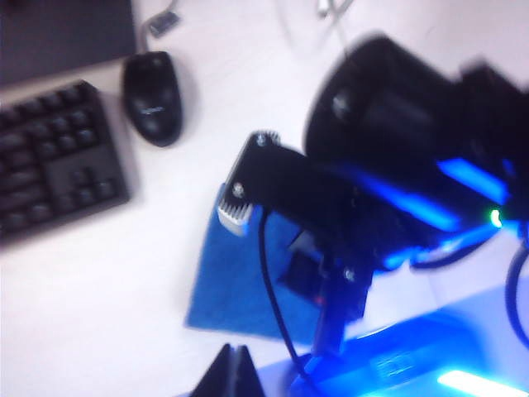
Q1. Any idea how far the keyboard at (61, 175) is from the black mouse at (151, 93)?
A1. 125 millimetres.

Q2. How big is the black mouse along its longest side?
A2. 106 millimetres.

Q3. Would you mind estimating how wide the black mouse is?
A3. 58 millimetres.

